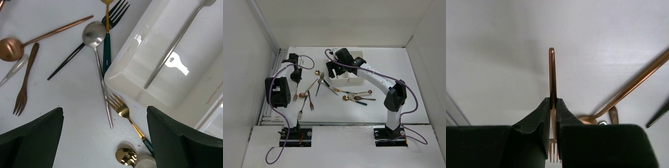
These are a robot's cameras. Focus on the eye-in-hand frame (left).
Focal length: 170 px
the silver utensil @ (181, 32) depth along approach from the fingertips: 17.5 cm.
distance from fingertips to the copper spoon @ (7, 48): 29.1 cm.
